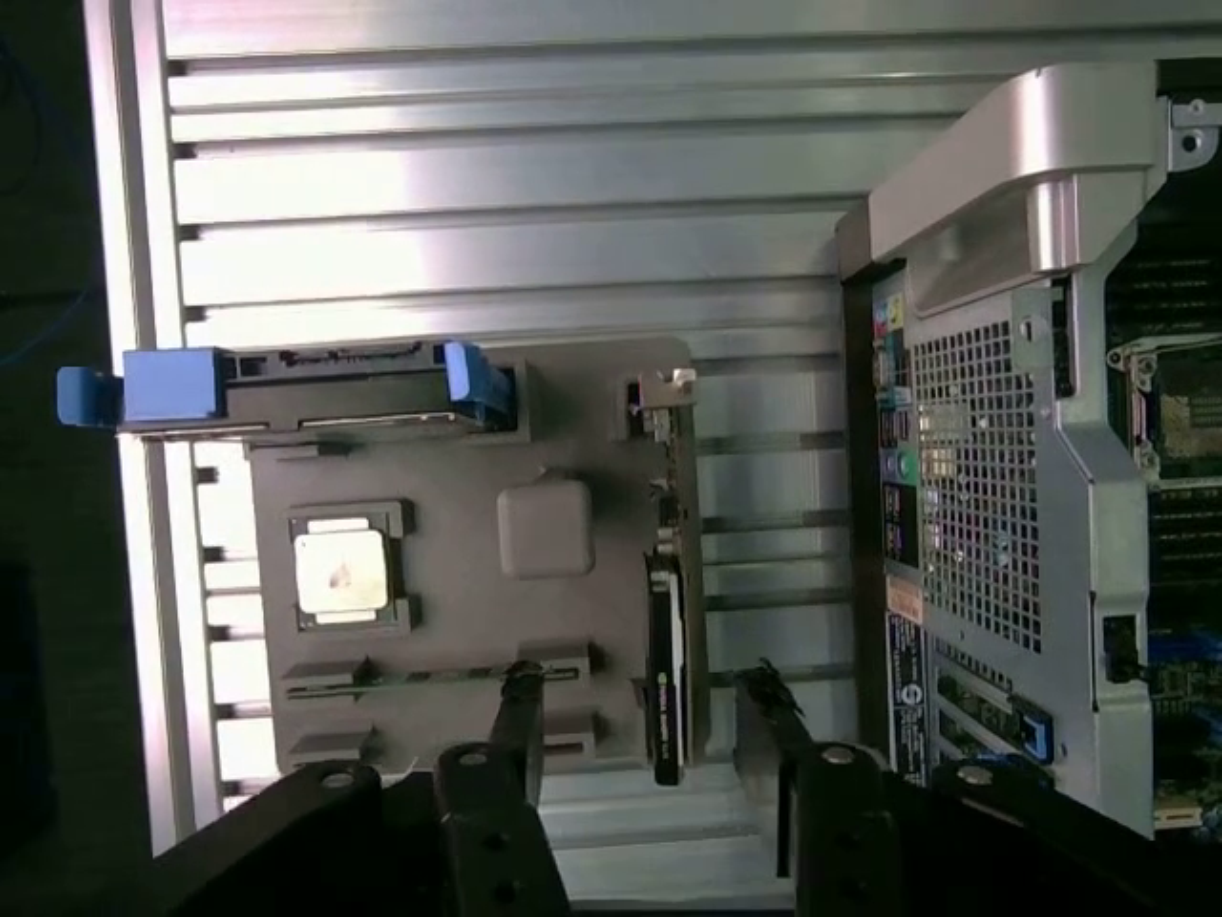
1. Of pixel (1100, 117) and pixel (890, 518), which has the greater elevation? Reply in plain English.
Of pixel (1100, 117) and pixel (890, 518), pixel (1100, 117) is higher.
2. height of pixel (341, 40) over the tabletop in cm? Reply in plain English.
Measured up from the tabletop, pixel (341, 40) is at 0.0 centimetres.
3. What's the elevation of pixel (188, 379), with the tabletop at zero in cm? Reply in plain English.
Relative to the tabletop, the height of pixel (188, 379) is 16.2 centimetres.
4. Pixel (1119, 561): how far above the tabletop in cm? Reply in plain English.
Relative to the tabletop, the height of pixel (1119, 561) is 16.9 centimetres.
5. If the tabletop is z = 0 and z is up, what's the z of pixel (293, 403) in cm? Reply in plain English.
Measured up from the tabletop, pixel (293, 403) is at 15.7 centimetres.
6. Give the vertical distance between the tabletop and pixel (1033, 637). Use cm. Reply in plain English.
Relative to the tabletop, the height of pixel (1033, 637) is 13.9 centimetres.
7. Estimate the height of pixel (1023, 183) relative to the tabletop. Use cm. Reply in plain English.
Relative to the tabletop, the height of pixel (1023, 183) is 15.8 centimetres.
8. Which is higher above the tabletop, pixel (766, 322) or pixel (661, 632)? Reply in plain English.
Of pixel (766, 322) and pixel (661, 632), pixel (661, 632) is higher.
